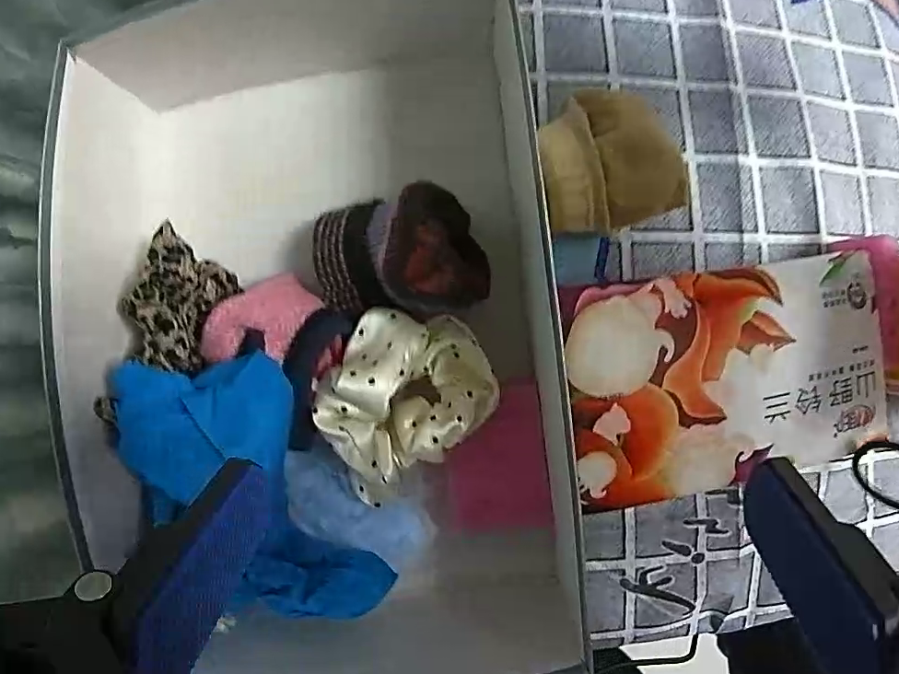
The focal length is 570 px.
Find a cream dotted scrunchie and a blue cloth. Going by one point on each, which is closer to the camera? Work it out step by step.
Cream dotted scrunchie: at (410, 387), depth ≈ 23.5 cm
Blue cloth: at (180, 428), depth ≈ 18.5 cm
Comparison: 18.5 < 23.5
Answer: blue cloth
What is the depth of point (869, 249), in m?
0.23
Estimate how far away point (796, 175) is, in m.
0.28
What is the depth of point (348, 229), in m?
0.24
